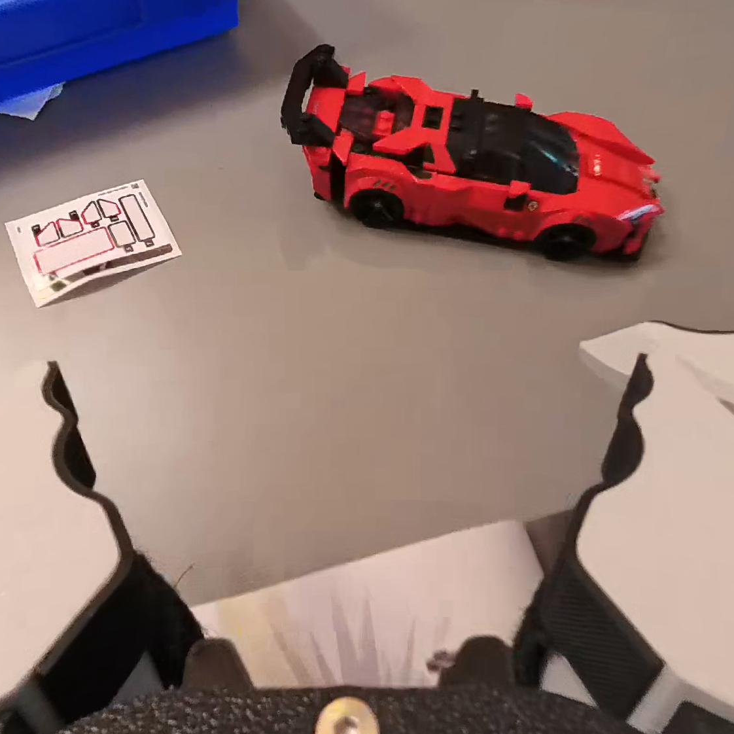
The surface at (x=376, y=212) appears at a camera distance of 24.7 cm.
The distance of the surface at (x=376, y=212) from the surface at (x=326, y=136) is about 4.0 cm.
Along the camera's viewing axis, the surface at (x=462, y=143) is 23.1 cm out.
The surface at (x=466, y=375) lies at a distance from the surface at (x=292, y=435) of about 7.6 cm.
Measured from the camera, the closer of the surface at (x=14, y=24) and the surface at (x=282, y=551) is the surface at (x=282, y=551).
